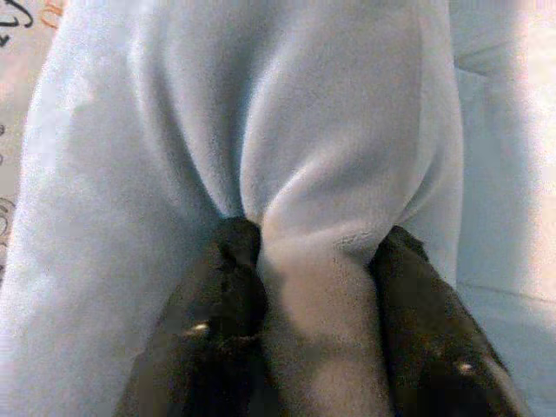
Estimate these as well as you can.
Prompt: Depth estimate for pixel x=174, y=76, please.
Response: 9.4 centimeters

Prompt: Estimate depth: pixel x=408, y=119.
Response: 8.1 centimeters

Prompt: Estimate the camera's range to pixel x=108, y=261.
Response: 9.3 centimeters

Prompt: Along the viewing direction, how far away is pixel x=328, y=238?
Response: 8.0 centimeters

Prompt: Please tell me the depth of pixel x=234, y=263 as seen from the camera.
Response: 7.7 centimeters

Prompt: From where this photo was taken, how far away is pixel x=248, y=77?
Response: 8.8 centimeters

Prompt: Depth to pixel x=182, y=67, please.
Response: 9.2 centimeters

